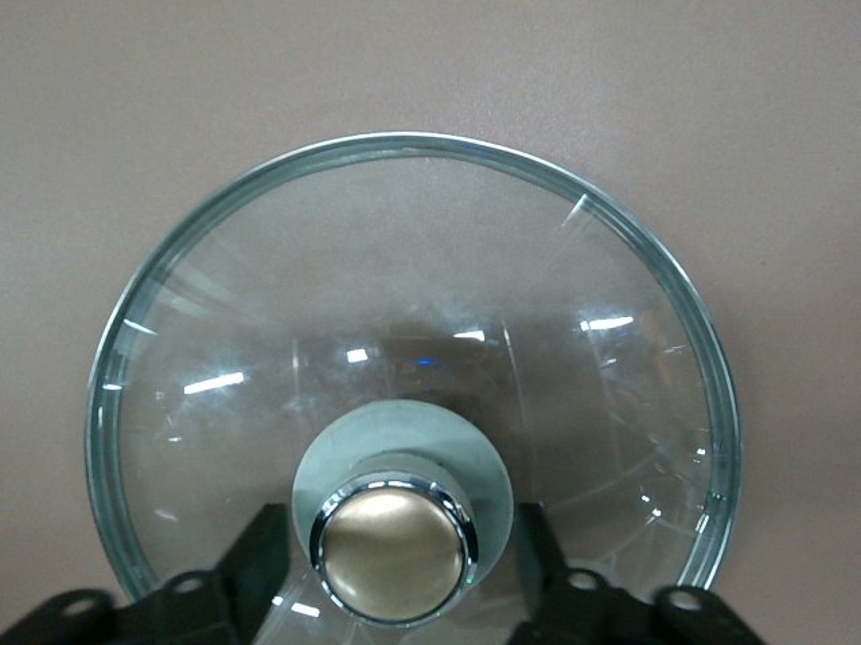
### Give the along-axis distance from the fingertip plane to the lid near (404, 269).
3.3 cm in the pointing direction.

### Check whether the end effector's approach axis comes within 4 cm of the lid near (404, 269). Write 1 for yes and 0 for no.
0

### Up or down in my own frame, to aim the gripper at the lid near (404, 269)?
It's up in the gripper's frame.

